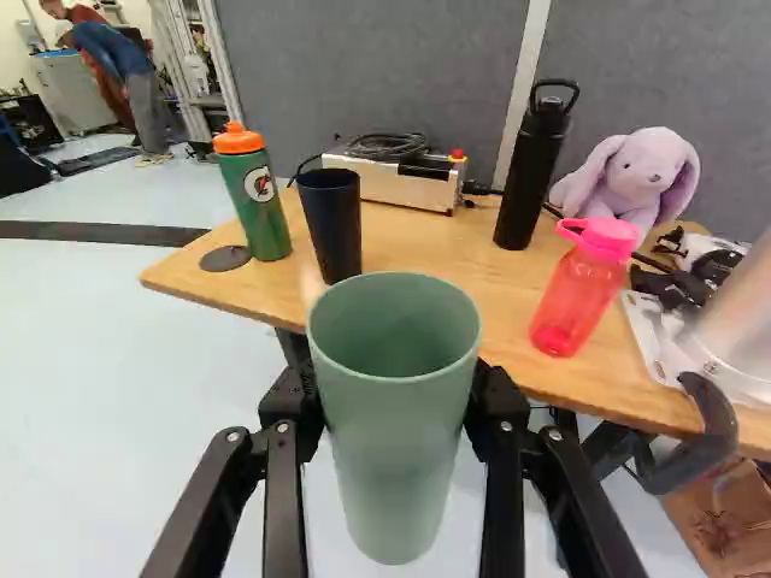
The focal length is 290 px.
If the camera image is displayed rotated a half-turn, which side, left or right, would the pink bottle seen at (581, 295) be on relative to the black cup?
Answer: Left.
If an object at the centre and the green bottle seen at (255, 199) were listed from right to left, would the green bottle seen at (255, 199) be listed after or before the centre object?
Answer: After.
To slide the green bottle seen at (255, 199) to the nearest side edge of the photo, which way should it move, left or right?
Answer: Left.
Would the green bottle seen at (255, 199) have a smaller row number than the pink bottle seen at (581, 295) in an image array where row 0 is the top?
Answer: Yes.
Scrolling through this picture from its lower end, which of the pink bottle seen at (581, 295) or the green bottle seen at (255, 199) do you come across first?
Answer: The pink bottle.
Would tapping the pink bottle seen at (581, 295) from the right move it closer to the middle of the image?
Answer: Yes.
